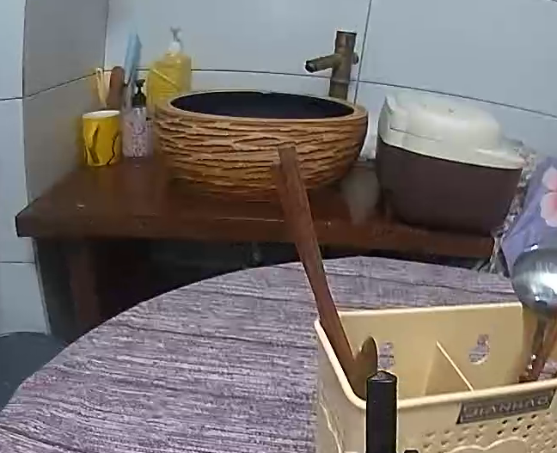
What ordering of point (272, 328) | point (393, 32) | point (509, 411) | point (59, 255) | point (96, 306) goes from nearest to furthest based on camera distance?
point (509, 411), point (272, 328), point (96, 306), point (59, 255), point (393, 32)

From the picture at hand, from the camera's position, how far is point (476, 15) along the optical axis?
3.661 feet

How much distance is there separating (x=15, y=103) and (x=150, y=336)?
1.815 ft

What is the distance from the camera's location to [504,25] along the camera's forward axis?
1.12 metres

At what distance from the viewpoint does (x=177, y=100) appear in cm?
99.3

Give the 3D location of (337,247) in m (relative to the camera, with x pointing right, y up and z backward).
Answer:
(0.094, -0.034, -0.844)

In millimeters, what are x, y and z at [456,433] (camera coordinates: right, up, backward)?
(77, -90, -209)

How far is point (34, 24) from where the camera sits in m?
0.79

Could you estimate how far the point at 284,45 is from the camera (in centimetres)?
115.9

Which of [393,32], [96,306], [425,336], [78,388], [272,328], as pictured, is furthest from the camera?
[393,32]

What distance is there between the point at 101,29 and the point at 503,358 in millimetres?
1126

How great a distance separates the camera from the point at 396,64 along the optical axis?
117.0cm

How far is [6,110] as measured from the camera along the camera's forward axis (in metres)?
0.81

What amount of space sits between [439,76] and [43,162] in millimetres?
872

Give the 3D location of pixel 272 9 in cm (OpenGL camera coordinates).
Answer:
(-3.2, 49.3, -113.0)

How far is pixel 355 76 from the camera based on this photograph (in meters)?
1.18

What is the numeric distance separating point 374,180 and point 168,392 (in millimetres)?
706

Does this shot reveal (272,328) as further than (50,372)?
Yes

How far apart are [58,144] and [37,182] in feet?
0.34

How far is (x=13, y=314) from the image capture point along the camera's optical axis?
94.7 centimetres

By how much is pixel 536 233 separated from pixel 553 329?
60.4 centimetres

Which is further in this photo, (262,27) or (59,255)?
(262,27)

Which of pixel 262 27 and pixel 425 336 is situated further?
pixel 262 27
